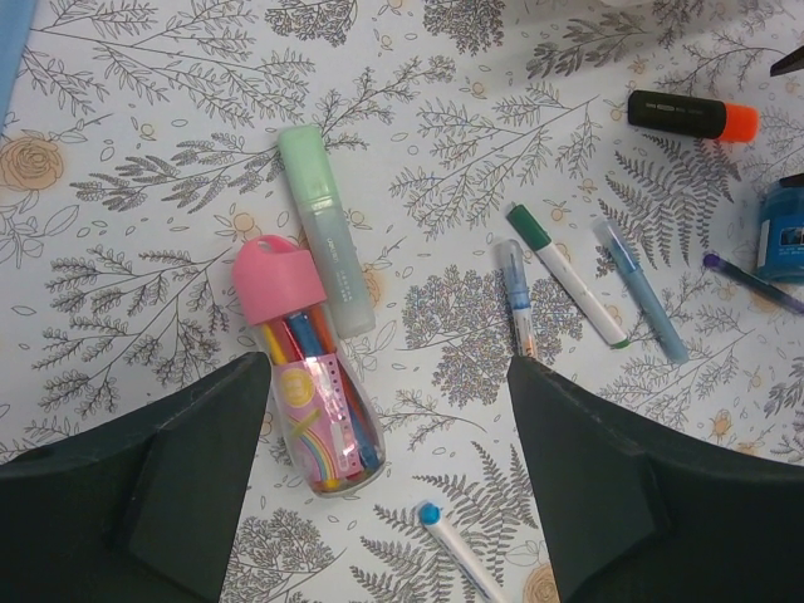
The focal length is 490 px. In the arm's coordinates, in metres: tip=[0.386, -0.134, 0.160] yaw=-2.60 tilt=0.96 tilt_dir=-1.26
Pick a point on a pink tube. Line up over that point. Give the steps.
Pink tube: at (308, 377)
Where the gripper would land: (326, 351)
Offset right in the image ≈ -0.010 m
Offset up in the image ≈ -0.013 m
Image right, in the arm's axes = (cos(yaw), sin(yaw)) = (cos(-2.60), sin(-2.60)) = (-0.857, -0.516)
Image up, in the arm's axes = (-sin(yaw), cos(yaw)) = (0.516, -0.857)
Move = offset right * image right + offset up * image up = -0.010 * (-0.857, -0.516) + (-0.013) * (0.516, -0.857) = (0.002, 0.016) m
New position = tip + move = (0.386, -0.134) + (0.002, 0.016) = (0.388, -0.118) m
Distance to move = sqrt(0.002^2 + 0.016^2) = 0.016 m
Already lined up (within 0.02 m)? 0.016 < 0.02, so yes
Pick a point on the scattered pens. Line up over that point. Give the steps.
Scattered pens: at (568, 277)
Where the gripper would land: (326, 351)
Offset right in the image ≈ 0.163 m
Offset up in the image ≈ 0.046 m
Image right, in the arm's axes = (cos(yaw), sin(yaw)) = (cos(-2.60), sin(-2.60)) = (-0.857, -0.516)
Image up, in the arm's axes = (-sin(yaw), cos(yaw)) = (0.516, -0.857)
Move = offset right * image right + offset up * image up = 0.163 * (-0.857, -0.516) + 0.046 * (0.516, -0.857) = (-0.116, -0.124) m
New position = tip + move = (0.386, -0.134) + (-0.116, -0.124) = (0.270, -0.258) m
Distance to move = sqrt((-0.116)^2 + (-0.124)^2) = 0.170 m
Already lined up (within 0.02 m)? 0.170 >= 0.02, so no
